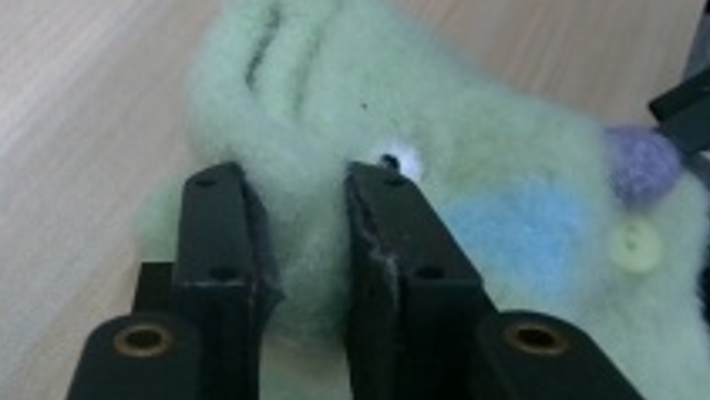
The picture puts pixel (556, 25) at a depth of 23.9 cm.
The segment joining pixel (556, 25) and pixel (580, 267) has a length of 15.5 cm.
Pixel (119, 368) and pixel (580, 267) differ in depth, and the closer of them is pixel (119, 368).
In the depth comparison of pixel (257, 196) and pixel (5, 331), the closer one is pixel (257, 196).
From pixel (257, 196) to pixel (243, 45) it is 2.2 cm.
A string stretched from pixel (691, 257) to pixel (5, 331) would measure 11.8 cm.
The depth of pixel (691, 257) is 11.4 cm.
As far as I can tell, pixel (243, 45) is 10.0 cm from the camera.
